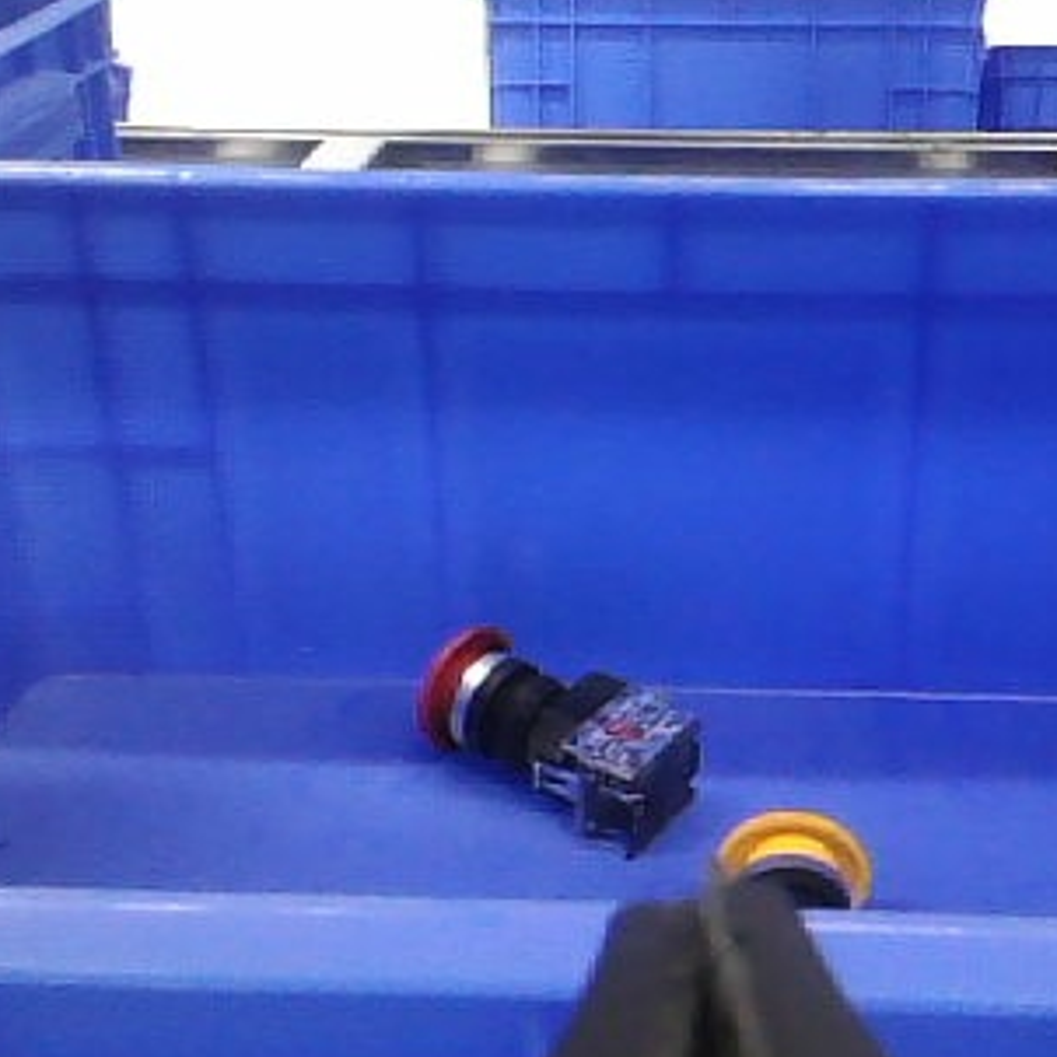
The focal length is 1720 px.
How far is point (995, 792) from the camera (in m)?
0.485
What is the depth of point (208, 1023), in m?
0.197
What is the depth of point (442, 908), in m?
0.193
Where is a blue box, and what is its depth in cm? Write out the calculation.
Position in the image: (586, 57)
Edges: (491, 57), (981, 57)
Span in pixels = 981 - 491 = 490 px
Physical span: about 41.7 cm
Distance = focal length * physical span / span in pixels = 1720 * 41.7 / 490 = 146.4 cm
